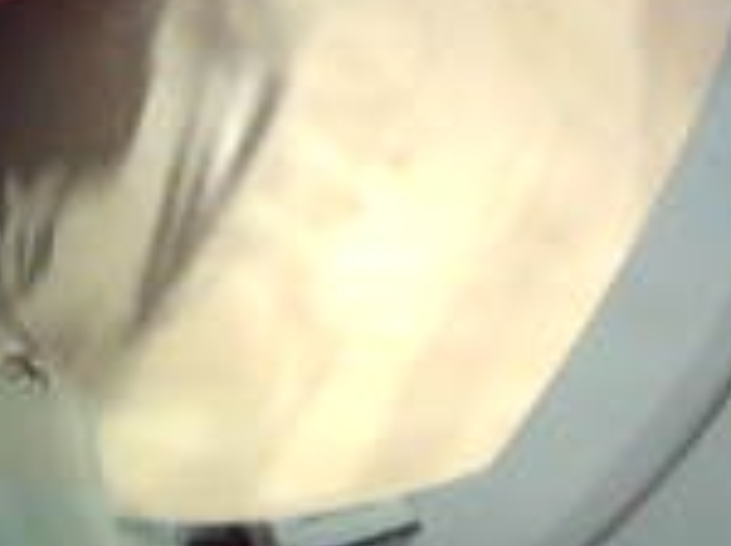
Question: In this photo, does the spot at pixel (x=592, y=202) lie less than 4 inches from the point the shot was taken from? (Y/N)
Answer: N

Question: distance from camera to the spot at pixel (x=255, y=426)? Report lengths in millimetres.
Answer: 192 millimetres

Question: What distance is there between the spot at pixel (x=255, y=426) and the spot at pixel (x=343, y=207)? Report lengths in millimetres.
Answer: 125 millimetres

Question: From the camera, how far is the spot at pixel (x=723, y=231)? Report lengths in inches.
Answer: 18.0 inches

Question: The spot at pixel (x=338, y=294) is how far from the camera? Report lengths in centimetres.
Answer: 16.5 centimetres

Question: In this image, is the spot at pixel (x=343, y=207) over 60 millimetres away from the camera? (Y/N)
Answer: Y

